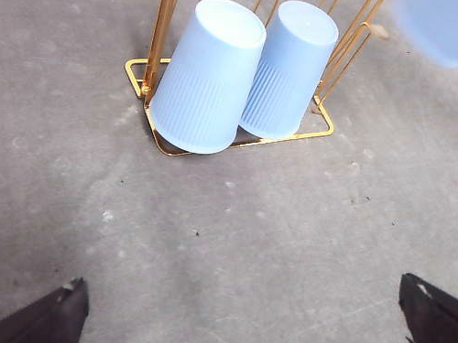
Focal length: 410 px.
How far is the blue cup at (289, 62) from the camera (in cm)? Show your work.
Real span ≈ 12.4 cm
Edges: (258, 135), (314, 6)
Apparent span = √((314 - 258)² + (135 - 6)²) = 141 px
Distance from the camera = focal length × real span / apparent span = 410 × 12.4 / 141 = 36.1 cm
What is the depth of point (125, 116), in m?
0.42
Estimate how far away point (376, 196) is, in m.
0.49
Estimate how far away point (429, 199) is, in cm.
52.0
